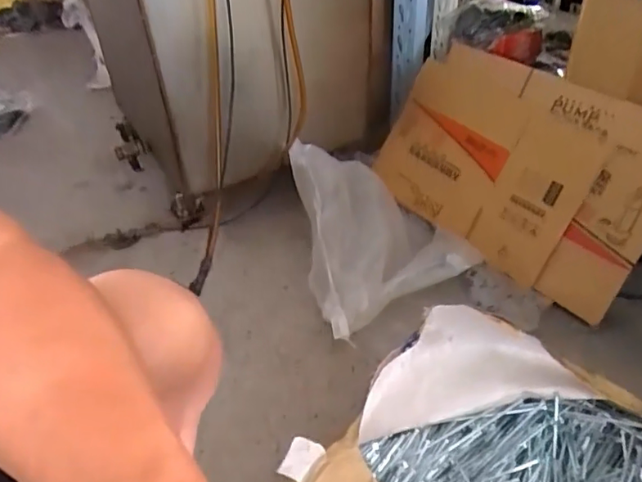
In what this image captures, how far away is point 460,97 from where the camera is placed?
1.208m

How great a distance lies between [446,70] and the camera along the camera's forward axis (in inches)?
48.86

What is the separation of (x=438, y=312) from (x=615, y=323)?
486 millimetres

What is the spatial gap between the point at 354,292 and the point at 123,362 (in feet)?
2.071

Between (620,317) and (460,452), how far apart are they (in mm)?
513

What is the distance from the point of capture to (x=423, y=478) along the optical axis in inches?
25.75

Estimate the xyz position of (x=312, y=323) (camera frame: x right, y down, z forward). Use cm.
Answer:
(-1.5, 15.3, 101.6)

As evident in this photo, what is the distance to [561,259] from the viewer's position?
3.281 ft

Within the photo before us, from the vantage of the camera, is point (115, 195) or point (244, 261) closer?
point (244, 261)

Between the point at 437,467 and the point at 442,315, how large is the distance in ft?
0.615

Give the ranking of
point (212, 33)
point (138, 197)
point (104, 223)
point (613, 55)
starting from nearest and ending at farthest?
point (613, 55) → point (212, 33) → point (138, 197) → point (104, 223)

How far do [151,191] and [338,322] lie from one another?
2.362 feet

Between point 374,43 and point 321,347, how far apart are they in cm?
84.8

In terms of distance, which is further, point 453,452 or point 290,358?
point 290,358

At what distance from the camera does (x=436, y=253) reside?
1.010 metres

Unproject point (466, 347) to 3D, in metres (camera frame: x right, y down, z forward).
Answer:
(0.194, 0.142, 0.712)

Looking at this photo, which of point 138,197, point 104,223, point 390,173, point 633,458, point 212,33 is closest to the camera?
point 633,458

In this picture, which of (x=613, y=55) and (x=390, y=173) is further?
(x=390, y=173)

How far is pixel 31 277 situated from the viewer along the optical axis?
326 millimetres

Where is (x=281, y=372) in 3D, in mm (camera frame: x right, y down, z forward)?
(-71, 242, 1013)

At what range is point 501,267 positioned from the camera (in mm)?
1101

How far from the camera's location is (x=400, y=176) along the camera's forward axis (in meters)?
1.258

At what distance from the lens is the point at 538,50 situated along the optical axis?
124.7cm
